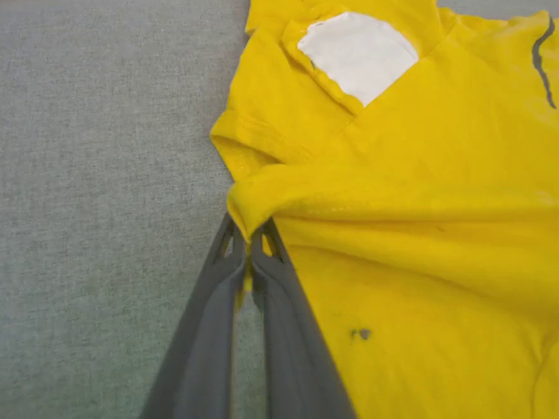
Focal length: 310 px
Estimate how far from the lens the point at (381, 366) is. Give it in cm.
13
At what distance from the camera does the short sleeve at (253, 138) appear in cm?
14
the depth at the point at (434, 247) in cm?
14
From this vantage point, how far off is the point at (37, 99) in cm?
14
What is the distance between the camera and the point at (5, 102) in cm?
14
Work out which of the point at (345, 132) and the point at (210, 228) is closer to the camera.
point at (210, 228)
Where along the depth axis is the point at (257, 322), counting from the camera in cm?
12
